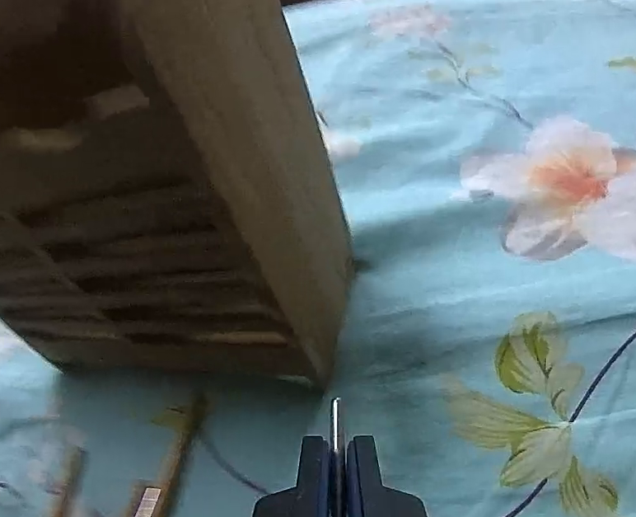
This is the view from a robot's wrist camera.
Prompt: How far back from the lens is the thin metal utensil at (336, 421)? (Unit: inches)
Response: 5.5

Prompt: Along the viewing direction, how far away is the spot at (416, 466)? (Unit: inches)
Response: 5.2

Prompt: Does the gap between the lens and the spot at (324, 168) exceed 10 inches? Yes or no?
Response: No

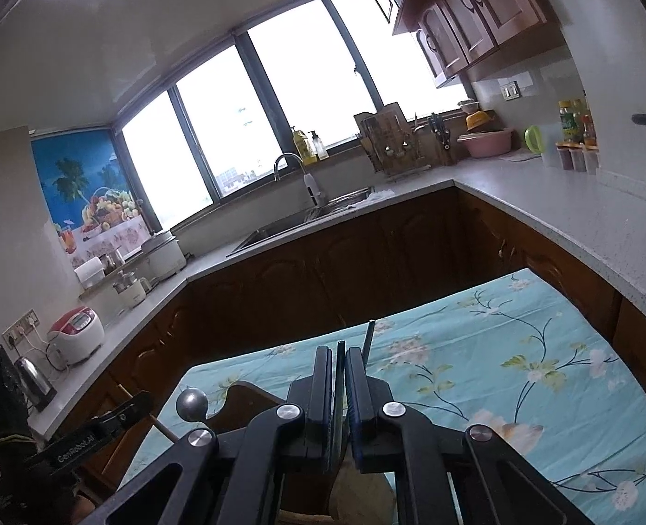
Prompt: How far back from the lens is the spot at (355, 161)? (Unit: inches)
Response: 70.4

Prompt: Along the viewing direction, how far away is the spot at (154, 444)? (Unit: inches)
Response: 14.3

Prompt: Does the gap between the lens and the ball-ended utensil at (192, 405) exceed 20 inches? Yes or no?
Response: No

